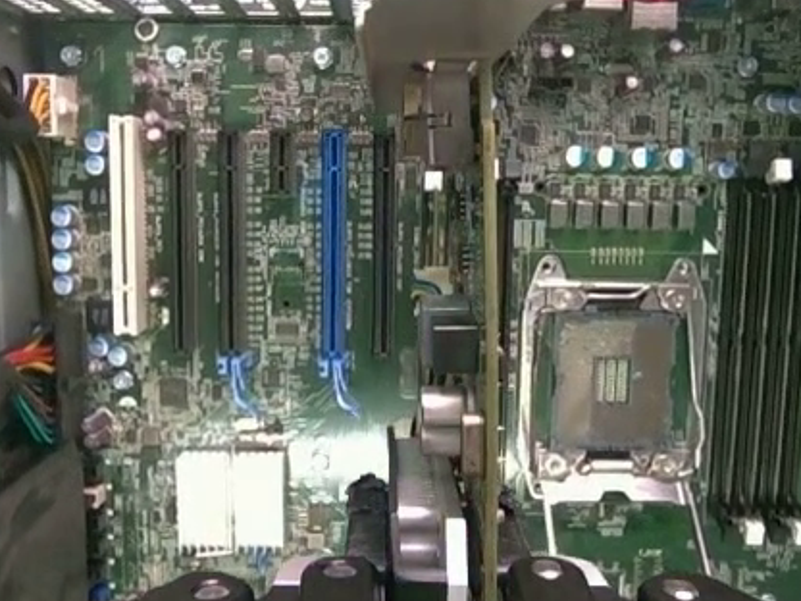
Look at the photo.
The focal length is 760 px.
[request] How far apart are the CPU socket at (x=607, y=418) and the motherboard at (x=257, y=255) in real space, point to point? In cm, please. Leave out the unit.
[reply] 16.0
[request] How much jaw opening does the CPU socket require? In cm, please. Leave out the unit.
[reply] 7.5
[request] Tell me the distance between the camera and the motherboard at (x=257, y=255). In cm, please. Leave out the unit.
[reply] 30.9
